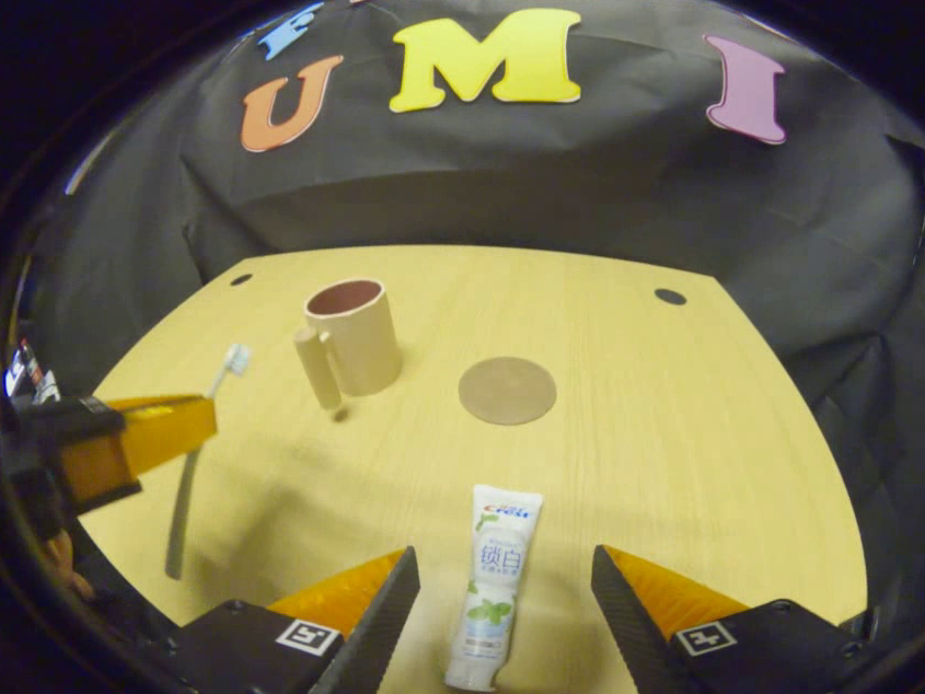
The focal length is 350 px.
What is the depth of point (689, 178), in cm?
44.0
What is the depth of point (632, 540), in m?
0.212
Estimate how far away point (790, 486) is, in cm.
24.0
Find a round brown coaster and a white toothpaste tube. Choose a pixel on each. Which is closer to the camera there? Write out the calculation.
Round brown coaster: pixel (508, 391), depth ≈ 31.2 cm
White toothpaste tube: pixel (492, 585), depth ≈ 16.9 cm
Comparison: 16.9 < 31.2
Answer: white toothpaste tube
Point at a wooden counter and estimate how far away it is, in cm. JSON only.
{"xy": [686, 453], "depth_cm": 26.9}
